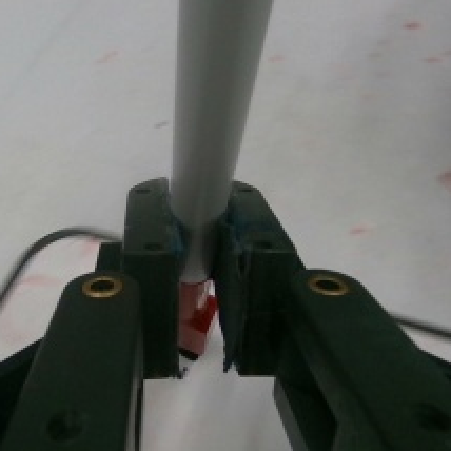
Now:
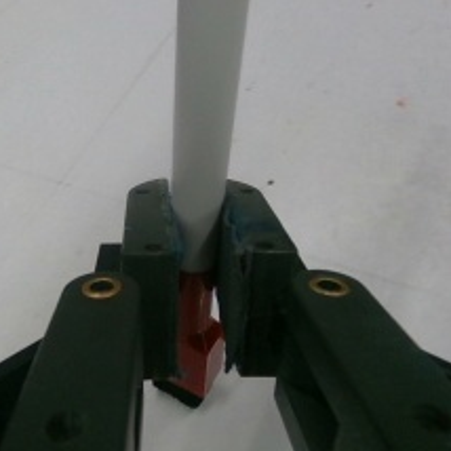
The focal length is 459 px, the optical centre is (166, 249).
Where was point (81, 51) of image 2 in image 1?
[2, 19]
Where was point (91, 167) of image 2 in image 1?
[11, 118]
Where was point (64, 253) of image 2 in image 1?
out of view
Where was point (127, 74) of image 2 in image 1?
[44, 39]
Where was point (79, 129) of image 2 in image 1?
out of view
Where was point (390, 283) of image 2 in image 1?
hidden
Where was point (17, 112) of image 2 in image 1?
out of view
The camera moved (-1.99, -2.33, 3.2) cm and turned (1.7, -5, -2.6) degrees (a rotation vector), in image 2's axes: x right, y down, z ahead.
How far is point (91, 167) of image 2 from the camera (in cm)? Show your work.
In image 1: (11, 118)
Lens distortion: small
With the camera's turn undone = (11, 118) rotated by (-1.7, 5, 2.6) degrees = (61, 130)
Disparity in y = 130 - 167 = -37 px
Pixels from centre = 130 - 249 = -119 px
Depth = (focal length * move down - pixels from centre * move ahead) / disparity = (459 * (-2.33) - (-119) * 3.2) / (-37) = (-1069.47 - (-380.8)) / (-37) = -688.67 / (-37) = 18.6 cm
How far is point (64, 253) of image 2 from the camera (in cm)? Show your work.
In image 1: out of view, so can't triangulate
Estimated depth ≈ 16.0 cm
